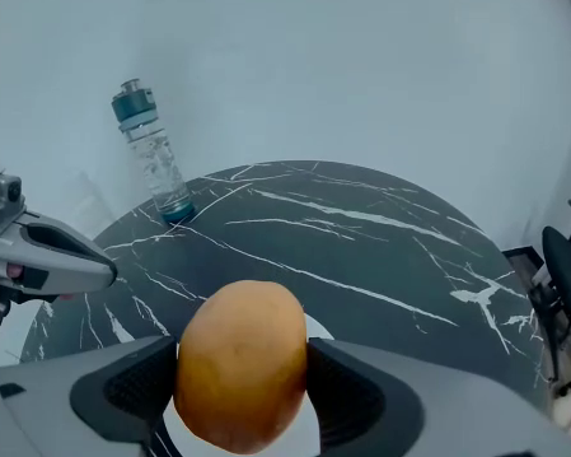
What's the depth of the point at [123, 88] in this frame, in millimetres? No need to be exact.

about 199mm

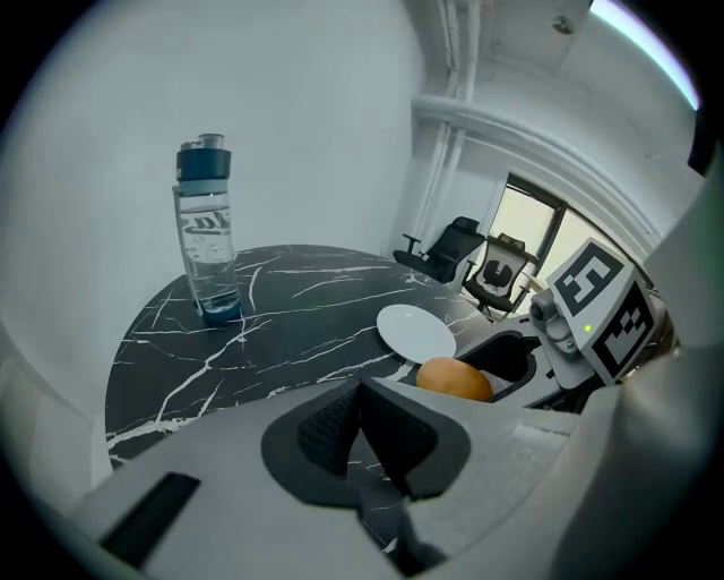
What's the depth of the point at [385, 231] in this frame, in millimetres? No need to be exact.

about 1852mm

